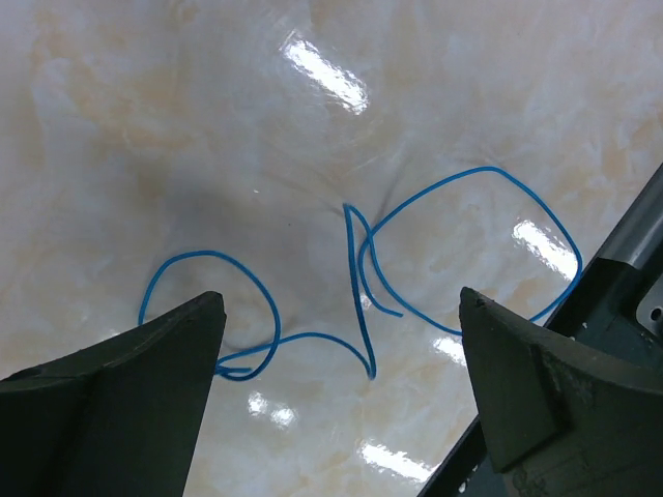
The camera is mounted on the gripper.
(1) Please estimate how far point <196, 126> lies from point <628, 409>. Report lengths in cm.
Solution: 14.9 cm
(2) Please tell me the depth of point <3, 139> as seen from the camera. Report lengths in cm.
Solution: 13.7 cm
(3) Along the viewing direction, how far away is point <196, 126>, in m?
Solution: 0.150 m
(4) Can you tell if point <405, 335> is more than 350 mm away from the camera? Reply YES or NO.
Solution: NO
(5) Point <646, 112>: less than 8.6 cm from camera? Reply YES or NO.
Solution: NO
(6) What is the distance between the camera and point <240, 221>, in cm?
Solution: 16.2 cm
